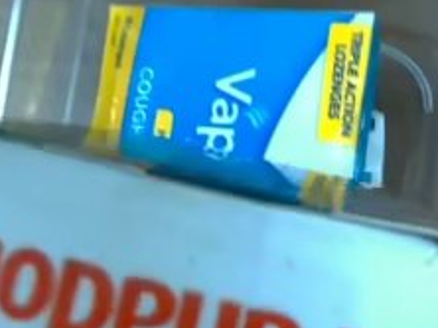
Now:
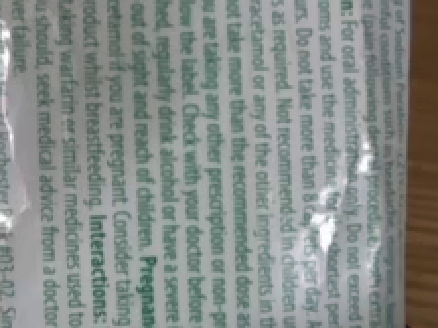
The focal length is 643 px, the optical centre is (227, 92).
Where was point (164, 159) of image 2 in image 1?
out of view
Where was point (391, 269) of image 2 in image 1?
moved
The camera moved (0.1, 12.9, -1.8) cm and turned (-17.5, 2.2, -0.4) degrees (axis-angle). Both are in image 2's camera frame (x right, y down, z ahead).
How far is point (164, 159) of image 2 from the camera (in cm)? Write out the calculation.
Same point in image 1: out of view, so can't triangulate
Estimated depth ≈ 6.1 cm
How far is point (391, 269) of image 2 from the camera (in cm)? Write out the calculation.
Same point in image 1: it moved, so can't triangulate
Estimated depth ≈ 6.3 cm
